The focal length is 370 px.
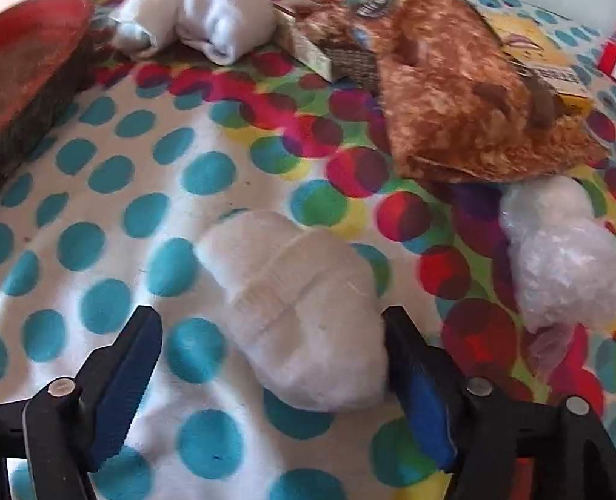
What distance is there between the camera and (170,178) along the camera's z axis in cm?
16.1

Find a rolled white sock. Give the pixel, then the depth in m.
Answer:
(301, 313), 0.097 m

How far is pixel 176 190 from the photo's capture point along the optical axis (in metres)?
0.15

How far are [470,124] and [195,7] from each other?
0.17m

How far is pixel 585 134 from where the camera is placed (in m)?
0.13

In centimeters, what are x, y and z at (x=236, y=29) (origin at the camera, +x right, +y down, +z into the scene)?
(-3.8, -12.4, 18.1)

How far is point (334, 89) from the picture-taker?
0.623 ft

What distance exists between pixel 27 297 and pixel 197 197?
0.09 m

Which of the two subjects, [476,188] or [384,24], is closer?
[384,24]

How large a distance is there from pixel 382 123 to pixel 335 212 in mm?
59

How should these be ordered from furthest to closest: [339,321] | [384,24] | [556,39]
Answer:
[556,39], [384,24], [339,321]

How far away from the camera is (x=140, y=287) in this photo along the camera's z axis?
136 mm

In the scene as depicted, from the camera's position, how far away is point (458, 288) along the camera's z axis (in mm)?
135

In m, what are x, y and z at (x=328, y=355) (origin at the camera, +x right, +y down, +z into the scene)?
(0.006, 0.027, 0.093)

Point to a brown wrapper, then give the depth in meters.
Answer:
(458,95), 0.102 meters

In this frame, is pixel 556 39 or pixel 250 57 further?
pixel 556 39

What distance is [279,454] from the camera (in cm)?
10.7

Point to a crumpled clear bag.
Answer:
[561,264]

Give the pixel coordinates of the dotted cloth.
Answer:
(76, 240)

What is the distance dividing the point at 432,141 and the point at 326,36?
8.5 centimetres

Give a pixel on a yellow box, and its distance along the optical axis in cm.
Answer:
(543,59), 16.1 cm

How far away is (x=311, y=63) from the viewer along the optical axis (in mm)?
193
